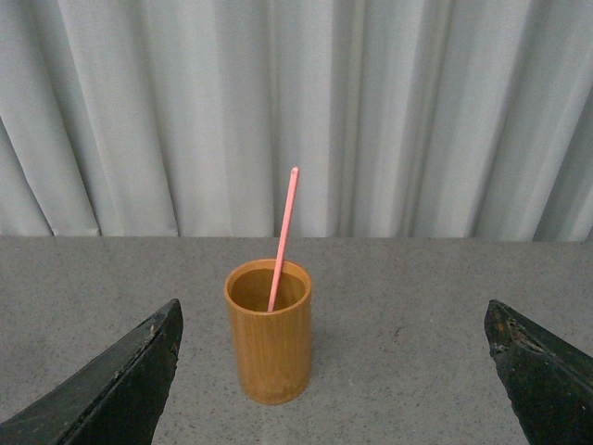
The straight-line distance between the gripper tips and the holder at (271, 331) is 9.3 in.
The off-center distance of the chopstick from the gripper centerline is 0.9 in to the left.
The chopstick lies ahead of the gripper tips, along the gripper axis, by 9.4 in.
